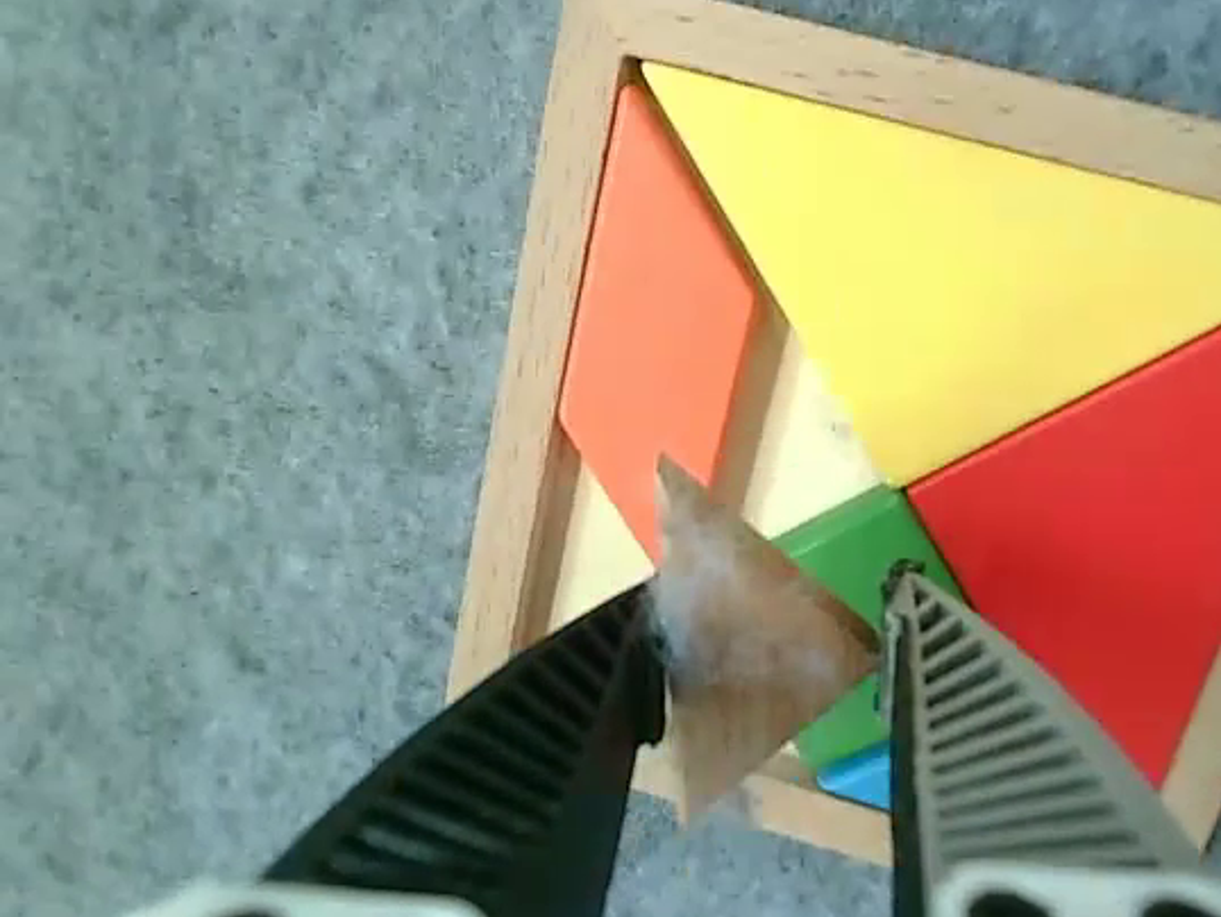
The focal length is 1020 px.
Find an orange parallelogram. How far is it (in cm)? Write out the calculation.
Position in the image: (661, 321)
Edges: (577, 309), (751, 344)
Apparent size = √((751 - 577)² + (344 - 309)²) = 177 px
Physical size ≈ 2.5 cm
Distance from the camera = focal length · physical size / apparent size = 1020 · 2.5 / 177 = 14.4 cm
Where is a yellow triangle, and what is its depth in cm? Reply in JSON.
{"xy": [954, 273], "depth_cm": 13.5}
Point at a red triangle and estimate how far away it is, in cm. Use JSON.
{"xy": [1135, 525], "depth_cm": 14.0}
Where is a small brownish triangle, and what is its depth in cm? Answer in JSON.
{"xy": [738, 682], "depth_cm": 11.6}
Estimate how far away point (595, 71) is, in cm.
13.7
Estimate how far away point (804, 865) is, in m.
0.17
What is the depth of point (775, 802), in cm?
16.8
